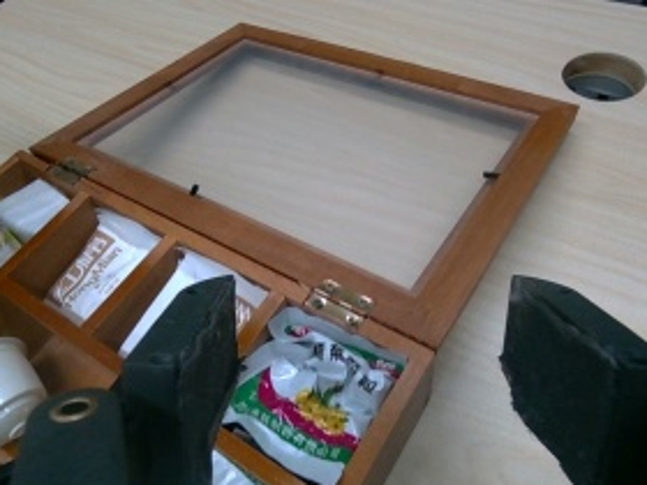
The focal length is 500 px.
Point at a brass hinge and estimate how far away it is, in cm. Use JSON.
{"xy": [336, 303], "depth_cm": 20.1}
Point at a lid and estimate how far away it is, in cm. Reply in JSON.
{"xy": [347, 160], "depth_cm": 31.3}
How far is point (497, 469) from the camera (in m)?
0.21
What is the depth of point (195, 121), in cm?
35.5
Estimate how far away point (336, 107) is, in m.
0.34
